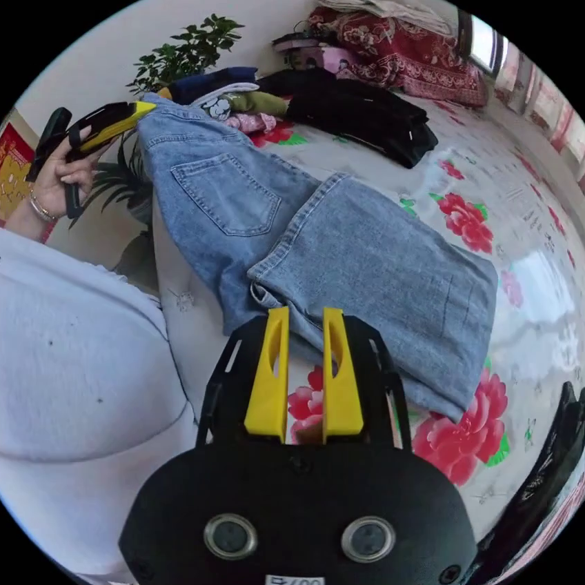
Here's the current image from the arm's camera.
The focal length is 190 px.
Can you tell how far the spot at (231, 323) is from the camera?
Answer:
Approximately 25.6 centimeters
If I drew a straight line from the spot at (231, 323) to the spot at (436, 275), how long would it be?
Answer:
Approximately 31.5 centimeters
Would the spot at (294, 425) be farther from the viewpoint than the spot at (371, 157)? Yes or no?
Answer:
No
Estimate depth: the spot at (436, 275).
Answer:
Approximately 25.3 centimeters
